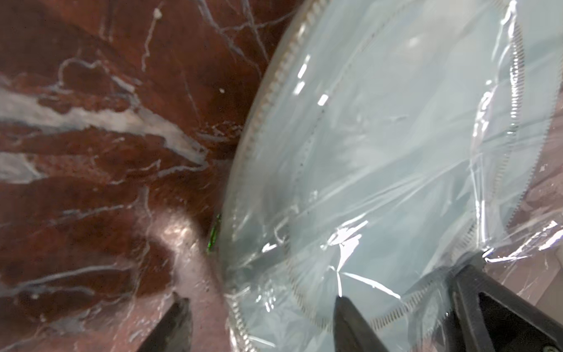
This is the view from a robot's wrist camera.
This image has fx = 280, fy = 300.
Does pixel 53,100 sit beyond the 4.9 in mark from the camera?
No.
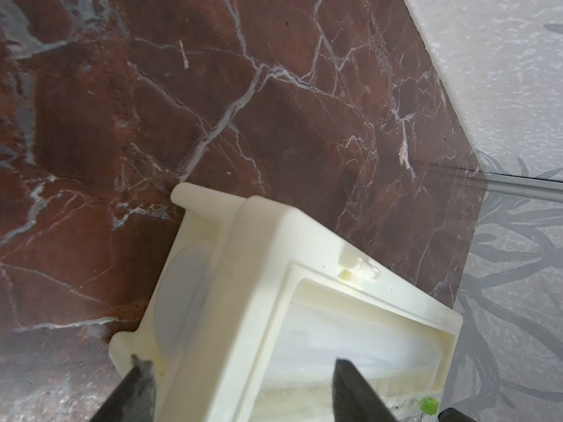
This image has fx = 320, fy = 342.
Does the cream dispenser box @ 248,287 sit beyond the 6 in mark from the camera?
No.
